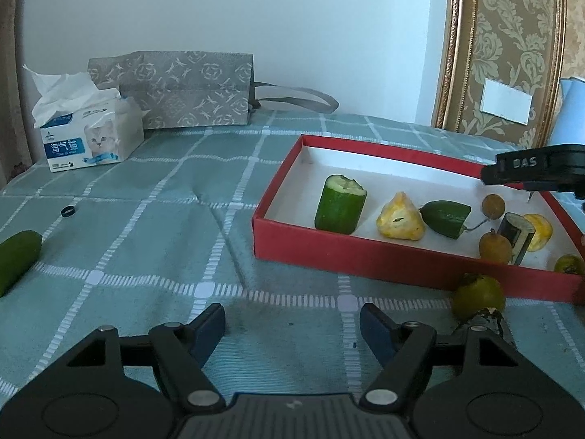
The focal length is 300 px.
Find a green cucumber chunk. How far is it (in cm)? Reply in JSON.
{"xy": [342, 201], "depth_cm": 22.4}
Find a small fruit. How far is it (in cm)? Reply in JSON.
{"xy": [495, 249], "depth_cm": 20.4}
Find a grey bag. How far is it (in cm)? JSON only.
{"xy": [184, 88], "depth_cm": 41.6}
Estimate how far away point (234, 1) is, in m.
0.56
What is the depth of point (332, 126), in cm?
49.4
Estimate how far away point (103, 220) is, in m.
0.24
